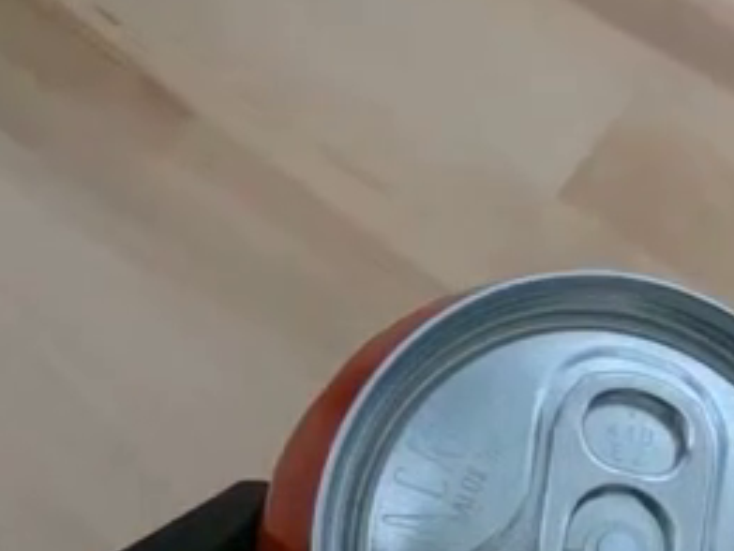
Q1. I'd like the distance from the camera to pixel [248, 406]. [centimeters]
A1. About 21 centimeters.

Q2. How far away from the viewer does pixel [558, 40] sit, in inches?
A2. Somewhere near 12 inches.

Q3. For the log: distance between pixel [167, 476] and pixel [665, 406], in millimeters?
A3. About 149 millimeters apart.

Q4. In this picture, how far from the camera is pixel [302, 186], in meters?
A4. About 0.29 meters.

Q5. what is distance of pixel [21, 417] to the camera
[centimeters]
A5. Its depth is about 21 centimeters.

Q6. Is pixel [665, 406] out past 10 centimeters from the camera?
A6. No

